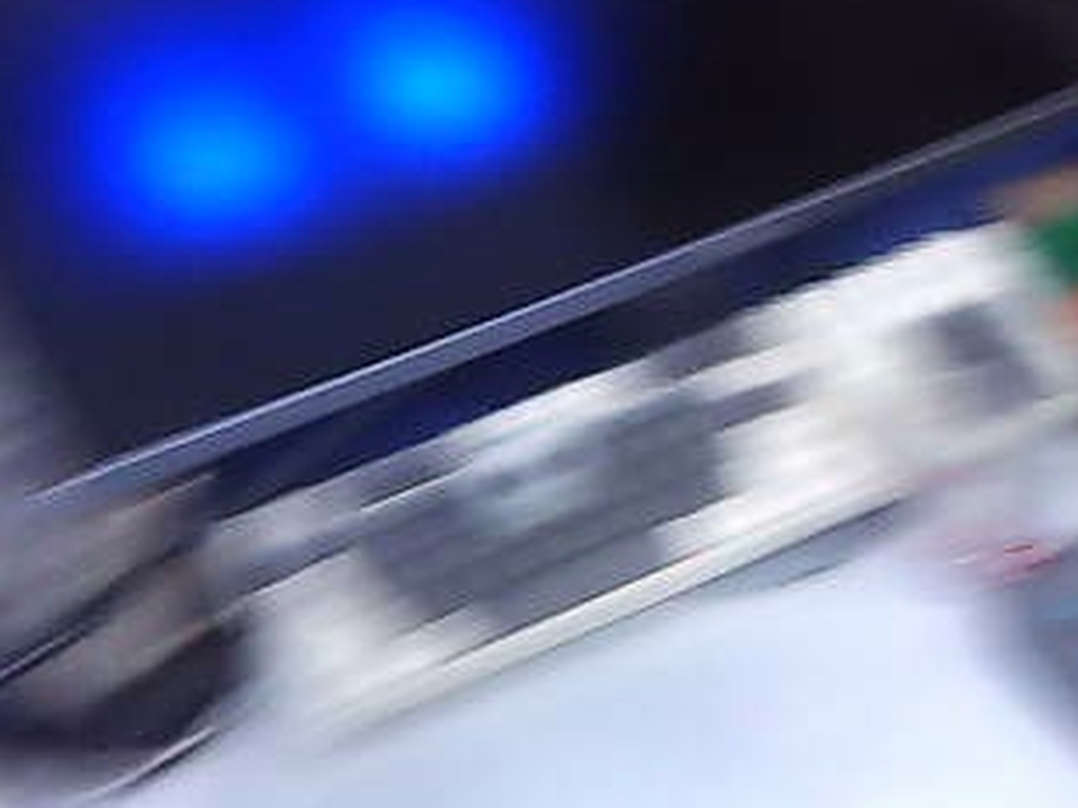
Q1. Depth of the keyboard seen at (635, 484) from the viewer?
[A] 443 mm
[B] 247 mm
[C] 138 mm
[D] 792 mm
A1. [D]

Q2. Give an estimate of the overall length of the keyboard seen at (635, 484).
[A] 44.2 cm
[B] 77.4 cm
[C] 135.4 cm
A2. [A]

